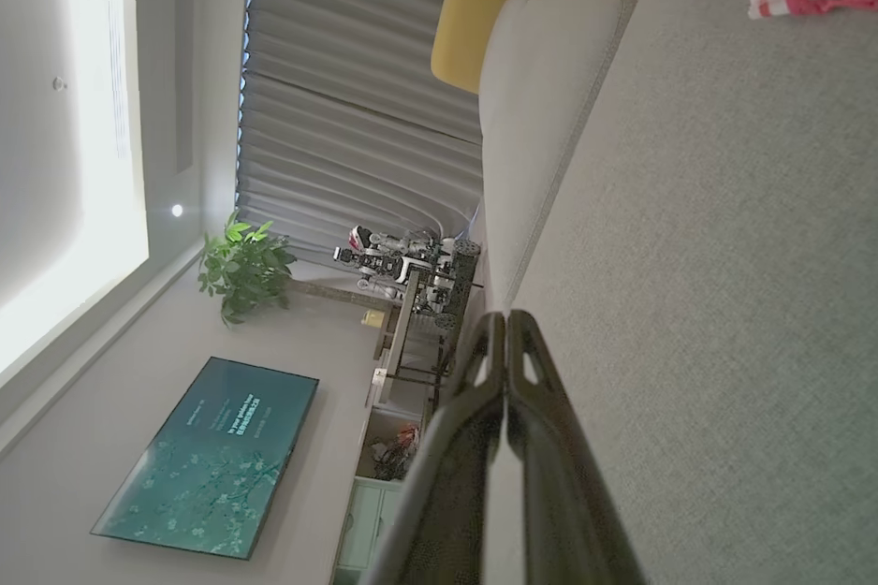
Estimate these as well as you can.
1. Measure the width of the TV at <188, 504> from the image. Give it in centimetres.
around 75.0 cm
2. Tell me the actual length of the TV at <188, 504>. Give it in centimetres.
around 117.7 cm
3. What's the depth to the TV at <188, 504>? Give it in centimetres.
around 235.2 cm
